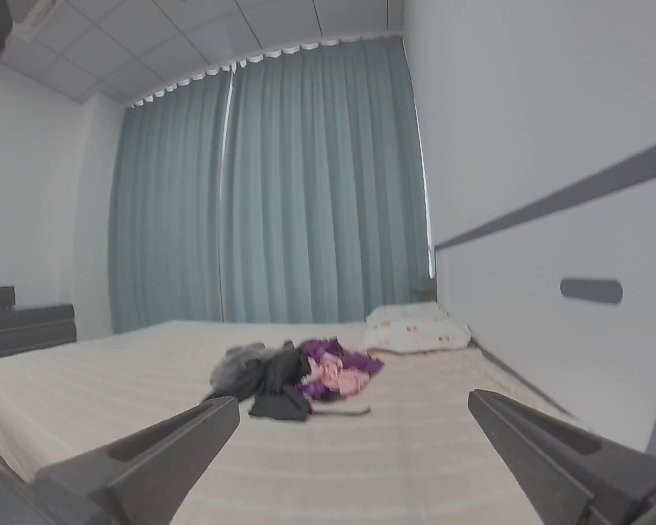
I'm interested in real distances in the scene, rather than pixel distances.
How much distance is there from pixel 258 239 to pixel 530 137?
1916 mm

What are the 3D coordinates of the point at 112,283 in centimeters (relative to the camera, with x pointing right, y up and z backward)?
(-246.6, -21.3, -241.9)

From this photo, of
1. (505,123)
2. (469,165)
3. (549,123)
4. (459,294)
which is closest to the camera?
(549,123)

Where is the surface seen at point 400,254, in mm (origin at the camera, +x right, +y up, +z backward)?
(549, 65, -1889)

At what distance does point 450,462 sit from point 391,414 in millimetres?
193

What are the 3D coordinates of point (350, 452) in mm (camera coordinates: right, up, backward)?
(36, -339, -388)

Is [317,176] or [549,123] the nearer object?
[549,123]

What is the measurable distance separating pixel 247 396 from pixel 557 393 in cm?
73.3

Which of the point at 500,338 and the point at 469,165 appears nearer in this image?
the point at 500,338

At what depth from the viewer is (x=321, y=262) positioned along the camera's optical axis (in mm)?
1959

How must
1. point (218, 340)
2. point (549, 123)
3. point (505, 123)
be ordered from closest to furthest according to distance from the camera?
1. point (549, 123)
2. point (505, 123)
3. point (218, 340)

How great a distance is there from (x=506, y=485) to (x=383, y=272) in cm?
170.9

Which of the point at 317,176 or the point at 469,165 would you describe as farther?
the point at 317,176

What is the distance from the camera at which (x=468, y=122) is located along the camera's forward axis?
814 mm

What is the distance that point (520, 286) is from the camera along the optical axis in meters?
0.54

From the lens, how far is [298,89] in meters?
2.05

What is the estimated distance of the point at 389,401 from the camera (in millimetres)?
565

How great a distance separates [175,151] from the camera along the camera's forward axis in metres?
2.27

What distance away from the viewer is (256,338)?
126.5 cm

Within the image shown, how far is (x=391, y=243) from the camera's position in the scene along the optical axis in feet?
6.23

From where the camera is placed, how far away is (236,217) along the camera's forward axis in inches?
82.70

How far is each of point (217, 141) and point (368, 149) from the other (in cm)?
139.0

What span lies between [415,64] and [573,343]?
6.843ft
